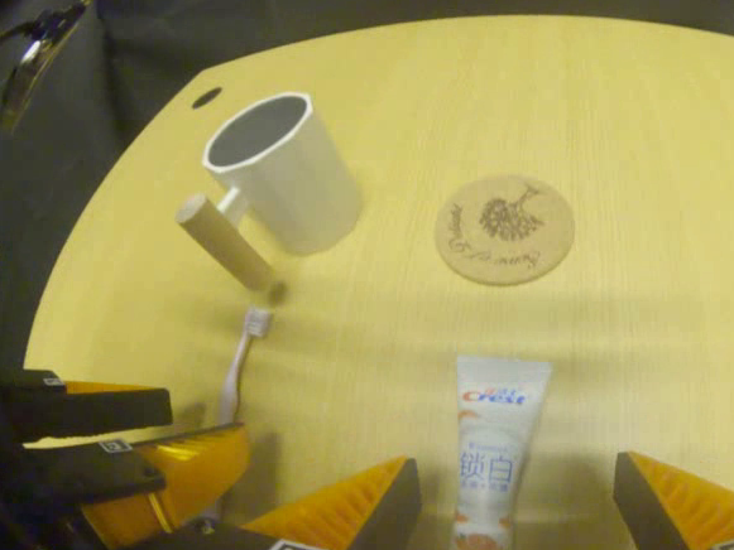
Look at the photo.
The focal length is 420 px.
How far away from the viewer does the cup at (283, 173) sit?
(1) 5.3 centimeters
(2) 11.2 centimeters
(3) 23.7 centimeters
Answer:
(3) 23.7 centimeters
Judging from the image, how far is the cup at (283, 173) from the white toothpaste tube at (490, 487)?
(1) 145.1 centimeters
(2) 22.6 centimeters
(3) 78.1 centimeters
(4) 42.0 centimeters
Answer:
(2) 22.6 centimeters
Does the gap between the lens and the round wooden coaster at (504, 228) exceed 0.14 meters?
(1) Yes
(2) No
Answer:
(1) Yes
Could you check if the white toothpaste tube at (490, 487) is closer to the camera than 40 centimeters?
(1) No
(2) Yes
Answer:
(2) Yes
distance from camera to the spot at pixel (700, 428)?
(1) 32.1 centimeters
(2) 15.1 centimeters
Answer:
(2) 15.1 centimeters
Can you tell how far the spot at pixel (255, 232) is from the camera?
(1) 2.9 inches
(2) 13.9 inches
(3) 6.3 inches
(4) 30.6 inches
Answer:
(2) 13.9 inches
